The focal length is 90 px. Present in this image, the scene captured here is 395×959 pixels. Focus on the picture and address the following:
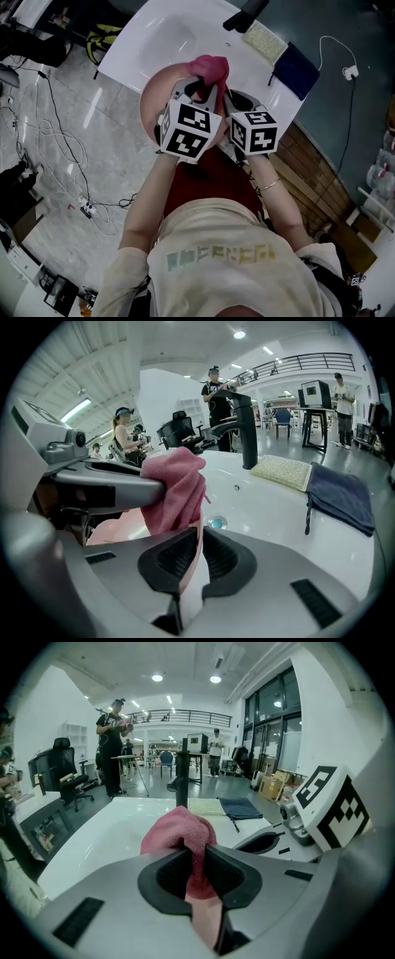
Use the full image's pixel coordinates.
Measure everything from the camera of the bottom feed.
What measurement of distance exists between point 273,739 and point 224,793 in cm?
304.7

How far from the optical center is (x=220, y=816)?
30.8 centimetres

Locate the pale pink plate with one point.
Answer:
(207, 921)

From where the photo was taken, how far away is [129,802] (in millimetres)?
327

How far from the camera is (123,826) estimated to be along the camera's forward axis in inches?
8.90

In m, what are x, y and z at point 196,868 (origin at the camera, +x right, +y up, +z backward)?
(-0.001, -0.081, -0.095)

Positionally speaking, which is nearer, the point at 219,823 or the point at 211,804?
the point at 219,823

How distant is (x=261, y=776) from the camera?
2180 mm

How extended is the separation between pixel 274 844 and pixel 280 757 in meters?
3.846

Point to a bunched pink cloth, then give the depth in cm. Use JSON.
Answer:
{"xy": [180, 834], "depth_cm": 9.6}

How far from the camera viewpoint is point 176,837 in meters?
0.095

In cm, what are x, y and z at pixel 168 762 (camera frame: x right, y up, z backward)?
(-93.9, 122.7, -295.9)

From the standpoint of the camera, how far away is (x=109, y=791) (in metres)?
1.256

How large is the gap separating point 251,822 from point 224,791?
6.425 ft

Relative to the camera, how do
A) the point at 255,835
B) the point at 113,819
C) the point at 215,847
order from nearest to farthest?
the point at 215,847 < the point at 255,835 < the point at 113,819

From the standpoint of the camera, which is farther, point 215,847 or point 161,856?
point 215,847

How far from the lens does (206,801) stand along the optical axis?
357 millimetres

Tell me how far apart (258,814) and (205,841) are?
316 mm

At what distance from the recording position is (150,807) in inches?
12.62
